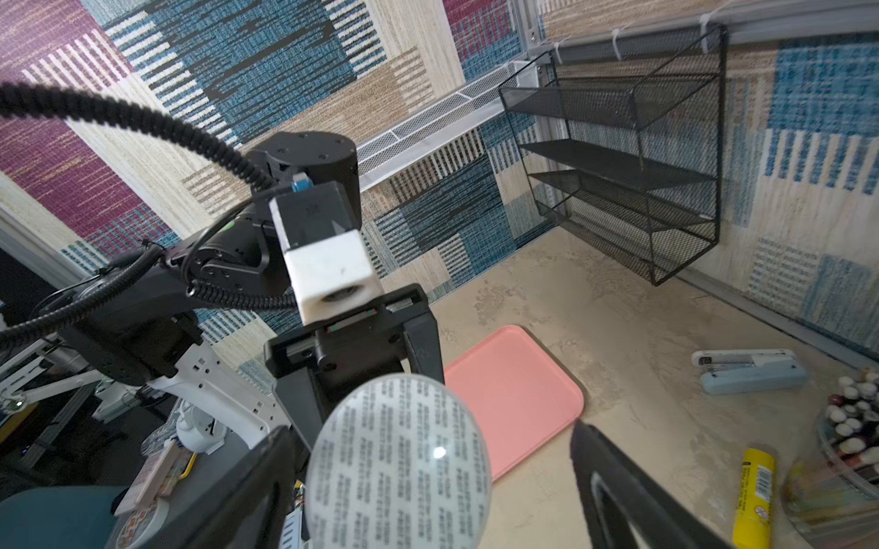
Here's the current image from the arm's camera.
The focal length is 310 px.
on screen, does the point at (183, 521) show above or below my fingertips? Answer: below
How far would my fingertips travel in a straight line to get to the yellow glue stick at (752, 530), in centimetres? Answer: 43.6 cm
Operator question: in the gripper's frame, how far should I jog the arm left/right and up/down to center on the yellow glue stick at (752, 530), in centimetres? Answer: 32.2 cm to the right / 27.2 cm down
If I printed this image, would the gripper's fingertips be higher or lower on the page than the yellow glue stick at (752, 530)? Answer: higher
